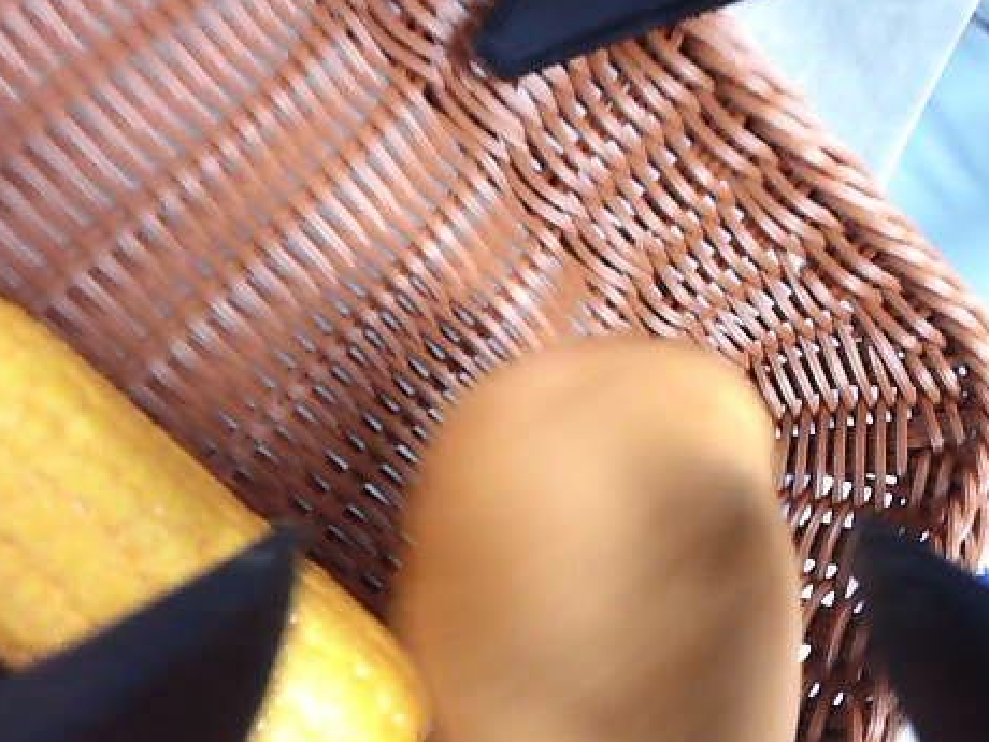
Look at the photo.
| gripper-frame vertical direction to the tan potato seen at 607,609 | Down. |
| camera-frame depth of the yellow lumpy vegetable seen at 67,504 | 173 mm. |
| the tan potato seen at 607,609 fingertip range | 42 mm. |
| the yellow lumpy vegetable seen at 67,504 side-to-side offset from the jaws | 90 mm left. |
